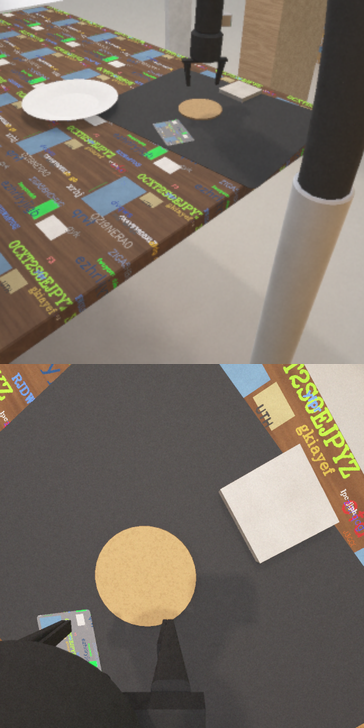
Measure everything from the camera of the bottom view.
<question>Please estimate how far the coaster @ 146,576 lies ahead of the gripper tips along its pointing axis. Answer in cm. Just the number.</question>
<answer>5.6</answer>
